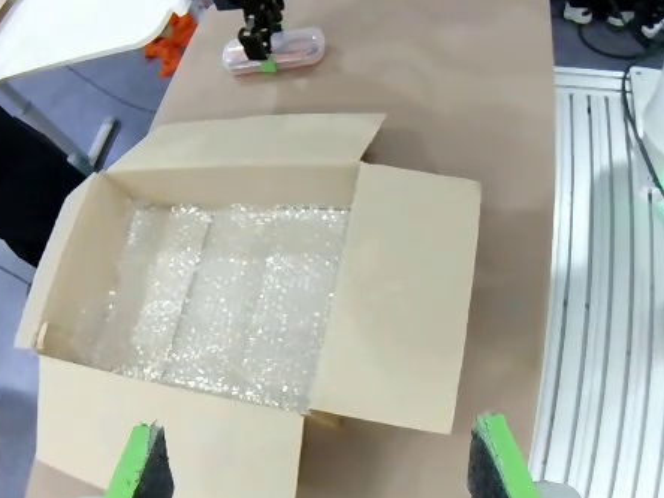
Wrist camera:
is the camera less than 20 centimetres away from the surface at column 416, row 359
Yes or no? no
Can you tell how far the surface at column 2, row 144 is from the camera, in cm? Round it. Looks like 92 centimetres.
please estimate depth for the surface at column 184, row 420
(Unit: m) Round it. I'd estimate 0.48 metres.
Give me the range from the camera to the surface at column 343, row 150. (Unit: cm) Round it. It's 58 centimetres away.
